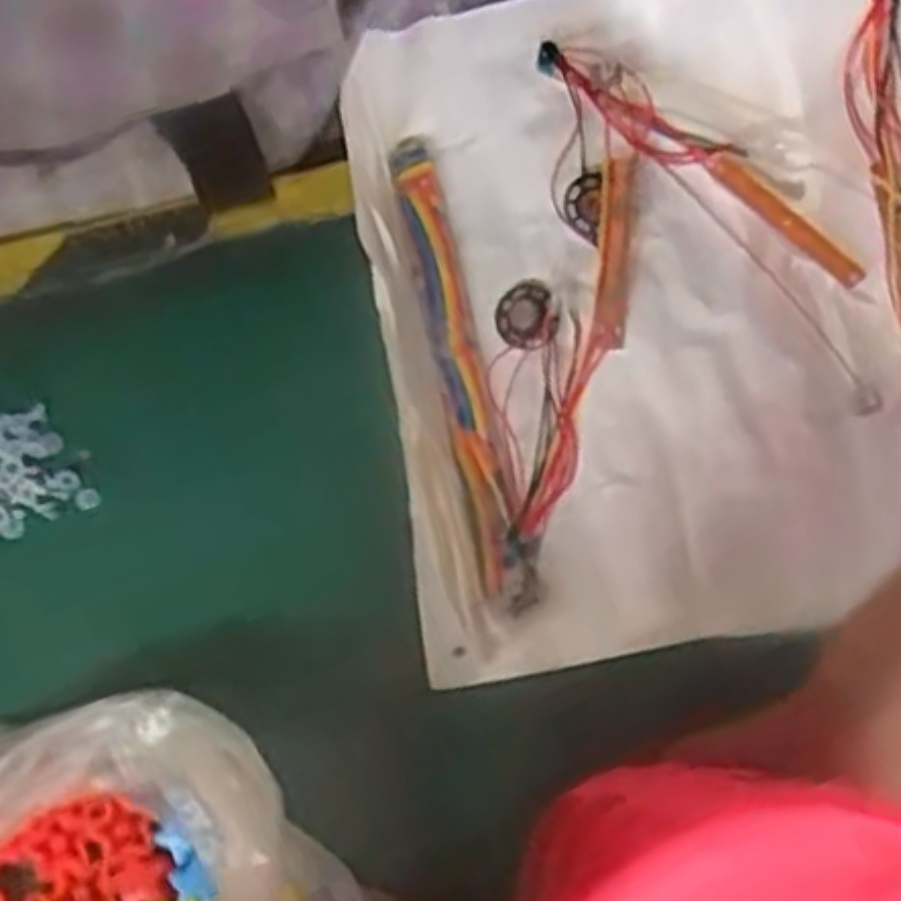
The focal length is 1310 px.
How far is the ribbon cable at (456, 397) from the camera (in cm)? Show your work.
Edges: (408, 140), (503, 581)
True size ≈ 19.8 cm
Size in the image = √((503 − 408)² + (581 − 140)²) = 451 px
Depth = focal length × true size ÷ size in the image = 1310 × 19.8 ÷ 451 = 57.5 cm
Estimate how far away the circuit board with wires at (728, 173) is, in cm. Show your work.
Edges: (539, 59), (856, 261)
True size ≈ 16.4 cm
Size in the image = √((856 − 539)² + (261 − 59)²) = 376 px
Depth = focal length × true size ÷ size in the image = 1310 × 16.4 ÷ 376 = 57.1 cm
